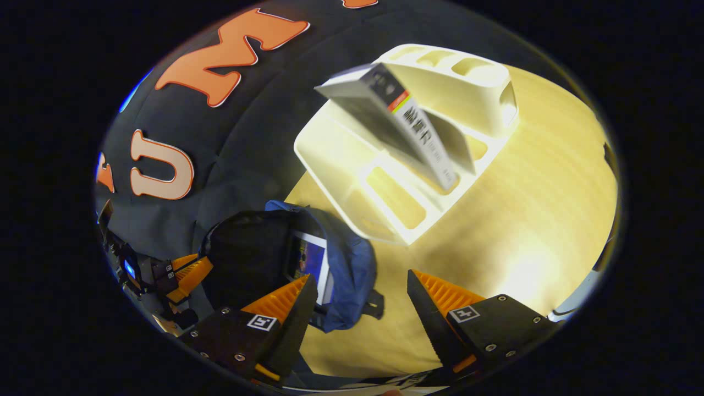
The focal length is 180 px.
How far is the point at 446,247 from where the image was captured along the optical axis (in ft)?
0.880

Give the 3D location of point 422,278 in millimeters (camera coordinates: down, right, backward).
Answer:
(67, 54, -118)

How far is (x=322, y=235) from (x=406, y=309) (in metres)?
0.241

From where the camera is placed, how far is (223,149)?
0.393m

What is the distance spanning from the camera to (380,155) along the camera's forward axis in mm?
393

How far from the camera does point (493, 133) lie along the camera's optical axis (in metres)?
0.206

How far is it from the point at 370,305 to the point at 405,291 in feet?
0.302

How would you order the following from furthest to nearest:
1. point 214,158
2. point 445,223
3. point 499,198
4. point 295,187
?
point 295,187 → point 214,158 → point 445,223 → point 499,198

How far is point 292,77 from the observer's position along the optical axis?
1.046 feet

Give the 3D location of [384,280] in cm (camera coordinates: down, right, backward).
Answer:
(18.1, 6.5, -32.4)

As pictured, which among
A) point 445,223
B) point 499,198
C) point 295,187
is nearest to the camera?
point 499,198

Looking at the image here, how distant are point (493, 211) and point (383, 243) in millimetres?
232

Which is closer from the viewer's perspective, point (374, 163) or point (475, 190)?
point (475, 190)

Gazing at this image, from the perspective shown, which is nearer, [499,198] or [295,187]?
[499,198]

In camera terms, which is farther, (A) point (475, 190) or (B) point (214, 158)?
(B) point (214, 158)

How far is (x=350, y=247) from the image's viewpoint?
0.354m

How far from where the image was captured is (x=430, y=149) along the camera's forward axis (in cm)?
17.7

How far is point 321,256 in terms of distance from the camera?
1.088 ft

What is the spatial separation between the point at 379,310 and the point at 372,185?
314 millimetres

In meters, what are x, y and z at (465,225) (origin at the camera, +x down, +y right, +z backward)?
(0.044, 0.192, -0.256)

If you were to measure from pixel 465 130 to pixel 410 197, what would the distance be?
197 mm

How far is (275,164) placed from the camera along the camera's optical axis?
0.546 m

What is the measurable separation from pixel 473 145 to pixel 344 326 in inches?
20.38
